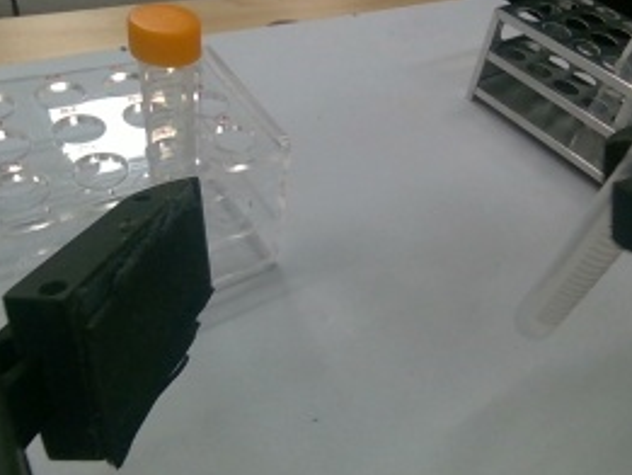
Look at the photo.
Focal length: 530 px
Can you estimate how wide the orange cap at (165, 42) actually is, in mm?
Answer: 19 mm.
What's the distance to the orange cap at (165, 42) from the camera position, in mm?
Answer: 152 mm.
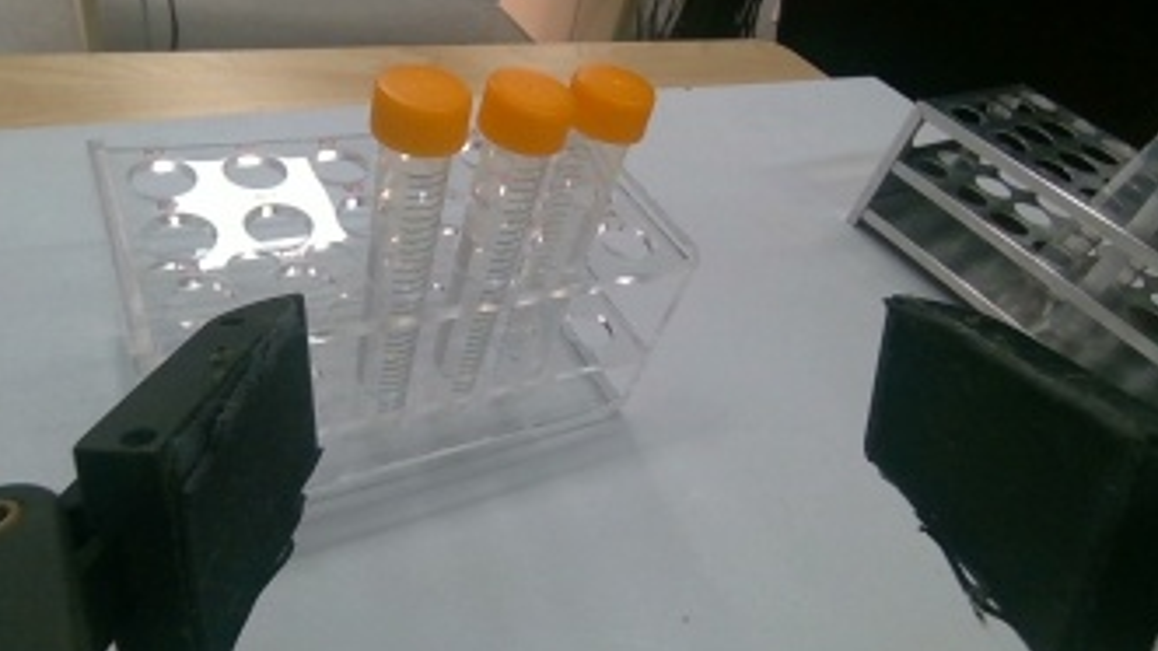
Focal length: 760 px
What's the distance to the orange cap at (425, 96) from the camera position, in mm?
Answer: 156 mm.
